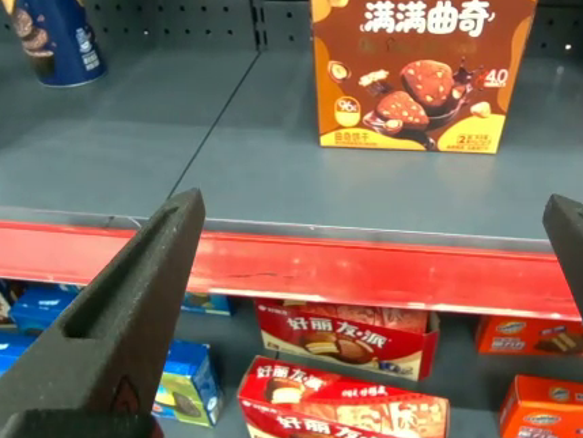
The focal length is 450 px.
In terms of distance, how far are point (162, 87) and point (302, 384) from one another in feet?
1.155

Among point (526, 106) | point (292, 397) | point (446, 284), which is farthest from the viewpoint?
point (292, 397)

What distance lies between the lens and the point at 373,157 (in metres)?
0.330

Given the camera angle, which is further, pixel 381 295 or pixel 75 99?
pixel 75 99

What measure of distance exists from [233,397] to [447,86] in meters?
0.509

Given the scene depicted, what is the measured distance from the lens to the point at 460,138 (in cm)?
31.8

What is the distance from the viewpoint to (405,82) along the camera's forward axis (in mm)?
291

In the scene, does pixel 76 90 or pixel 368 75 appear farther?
pixel 76 90

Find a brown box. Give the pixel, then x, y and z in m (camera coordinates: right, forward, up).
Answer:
(427, 63), at (0.088, 0.279, 0.100)

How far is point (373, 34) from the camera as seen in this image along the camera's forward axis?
0.272 m

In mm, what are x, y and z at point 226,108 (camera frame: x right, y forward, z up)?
(-56, 404, 97)

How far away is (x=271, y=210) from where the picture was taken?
11.58 inches

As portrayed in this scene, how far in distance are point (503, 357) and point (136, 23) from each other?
2.115ft

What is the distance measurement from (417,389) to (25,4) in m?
0.612

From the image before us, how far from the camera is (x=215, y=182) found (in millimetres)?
322

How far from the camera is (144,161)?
351 mm

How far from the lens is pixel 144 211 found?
30.6 cm

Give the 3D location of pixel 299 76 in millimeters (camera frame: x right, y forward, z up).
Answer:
(10, 440, 139)
